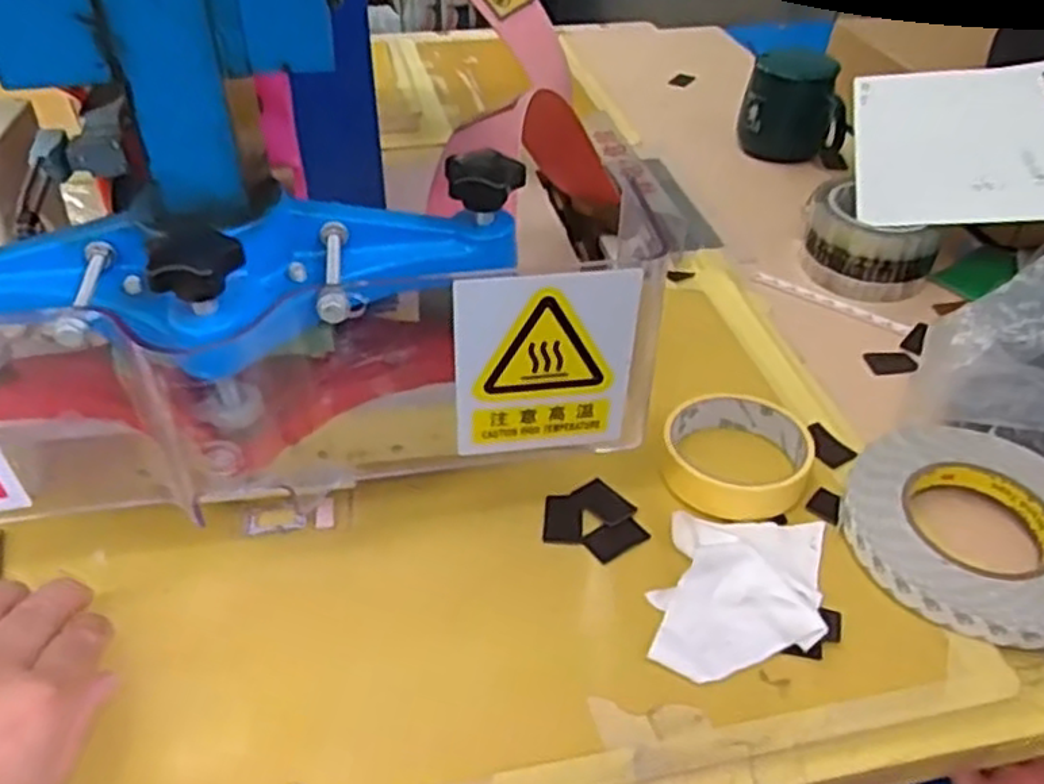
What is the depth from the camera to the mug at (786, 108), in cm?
86.2
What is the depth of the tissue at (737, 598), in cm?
44.5
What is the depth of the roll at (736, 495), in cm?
51.1
